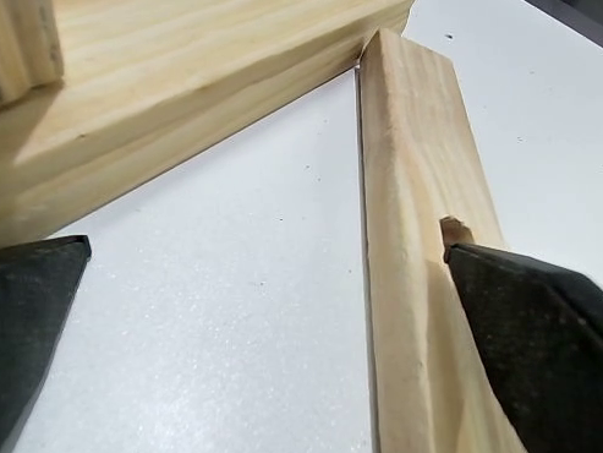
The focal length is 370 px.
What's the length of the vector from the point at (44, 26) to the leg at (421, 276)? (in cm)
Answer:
Close to 10.5 centimeters.
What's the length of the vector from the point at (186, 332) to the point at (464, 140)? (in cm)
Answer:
Close to 11.3 centimeters.
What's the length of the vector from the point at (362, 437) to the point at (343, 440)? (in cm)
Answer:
Close to 0.6 centimeters.
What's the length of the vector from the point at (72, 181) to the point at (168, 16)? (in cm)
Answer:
Close to 6.1 centimeters.
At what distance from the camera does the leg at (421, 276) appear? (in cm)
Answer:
Somewhere near 10.4 centimeters.
